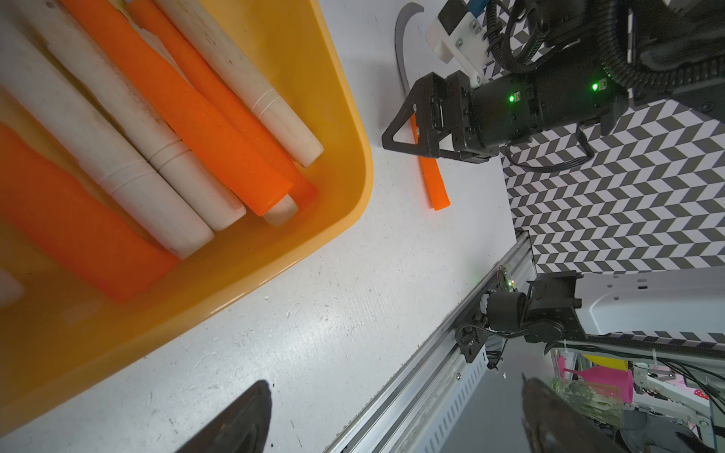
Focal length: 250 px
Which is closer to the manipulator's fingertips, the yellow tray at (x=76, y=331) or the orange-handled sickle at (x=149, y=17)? the yellow tray
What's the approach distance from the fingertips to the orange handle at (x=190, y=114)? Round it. 9 cm
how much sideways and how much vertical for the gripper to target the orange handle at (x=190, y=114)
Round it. 10 cm to the left, then 8 cm up
